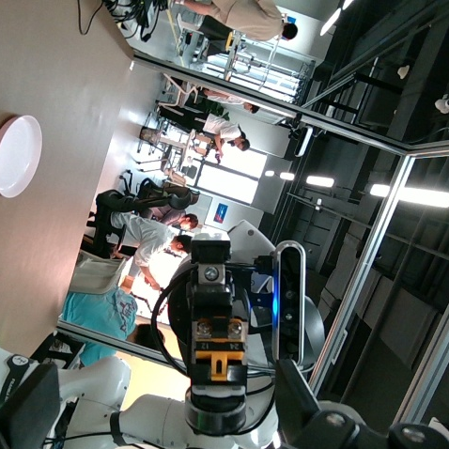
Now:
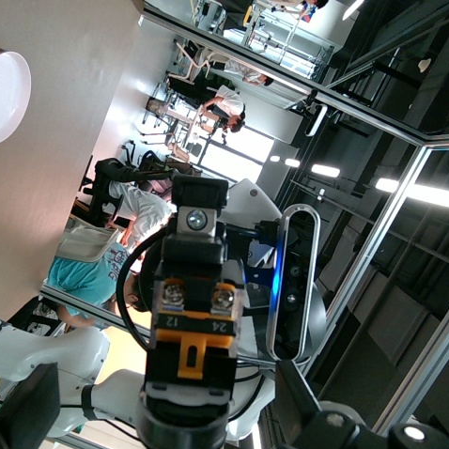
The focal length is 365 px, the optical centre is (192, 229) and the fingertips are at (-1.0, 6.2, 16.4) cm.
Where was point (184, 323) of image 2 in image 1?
[212, 346]
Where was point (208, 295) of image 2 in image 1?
[225, 327]
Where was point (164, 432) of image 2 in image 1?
[205, 417]
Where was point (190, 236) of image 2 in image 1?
[208, 286]
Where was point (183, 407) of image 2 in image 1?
[216, 398]
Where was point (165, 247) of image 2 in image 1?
[193, 297]
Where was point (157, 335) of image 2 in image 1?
[196, 355]
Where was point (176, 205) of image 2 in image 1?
[195, 261]
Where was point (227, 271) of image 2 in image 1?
[236, 310]
